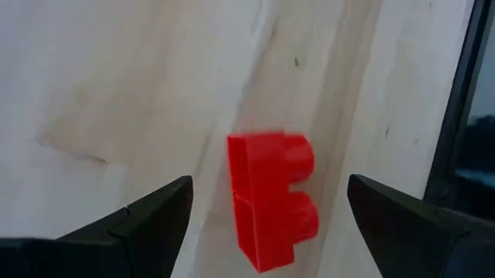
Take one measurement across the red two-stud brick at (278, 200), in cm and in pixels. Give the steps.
Real size ≈ 4.0 cm
Opposite edges: (234, 204), (310, 198)
Apparent size = √((310 - 234)² + (204 - 198)²) = 76 px
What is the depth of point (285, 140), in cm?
12.0
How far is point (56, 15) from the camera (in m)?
0.118
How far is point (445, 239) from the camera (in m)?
0.060
